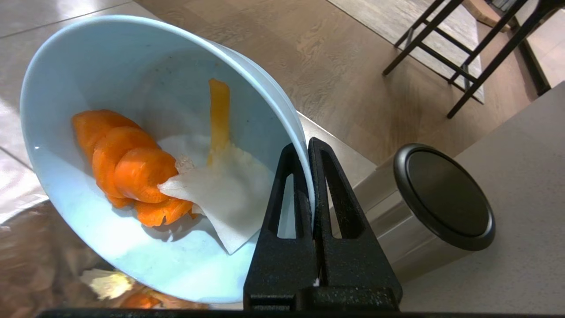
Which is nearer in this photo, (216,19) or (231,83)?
(231,83)

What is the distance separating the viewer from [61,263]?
0.949ft

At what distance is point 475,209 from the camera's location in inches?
19.19

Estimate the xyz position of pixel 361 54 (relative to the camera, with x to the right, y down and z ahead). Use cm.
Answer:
(42.8, -57.9, 156.8)

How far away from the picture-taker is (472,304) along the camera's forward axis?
1.499 feet

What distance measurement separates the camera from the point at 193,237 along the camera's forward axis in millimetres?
155

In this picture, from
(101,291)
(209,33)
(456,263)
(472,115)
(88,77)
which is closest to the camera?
(88,77)

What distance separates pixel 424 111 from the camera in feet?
4.67

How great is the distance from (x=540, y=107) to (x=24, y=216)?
0.88 meters

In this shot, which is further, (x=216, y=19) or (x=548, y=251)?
(x=216, y=19)

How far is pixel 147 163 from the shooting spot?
0.12 m

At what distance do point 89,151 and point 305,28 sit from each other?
5.082ft

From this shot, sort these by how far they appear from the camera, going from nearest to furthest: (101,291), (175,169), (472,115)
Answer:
1. (175,169)
2. (101,291)
3. (472,115)

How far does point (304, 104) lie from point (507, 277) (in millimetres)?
785

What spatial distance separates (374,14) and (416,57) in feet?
1.59

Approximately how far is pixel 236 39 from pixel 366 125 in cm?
62.3

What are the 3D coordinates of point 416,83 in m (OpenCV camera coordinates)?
(0.759, -0.436, 1.624)

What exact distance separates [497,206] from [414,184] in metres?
0.21

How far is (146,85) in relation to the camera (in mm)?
133

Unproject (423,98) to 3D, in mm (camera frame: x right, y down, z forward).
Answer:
(756, -330, 1529)

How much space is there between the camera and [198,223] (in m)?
0.16

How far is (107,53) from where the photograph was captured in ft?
0.35

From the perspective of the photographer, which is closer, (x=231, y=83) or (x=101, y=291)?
(x=231, y=83)
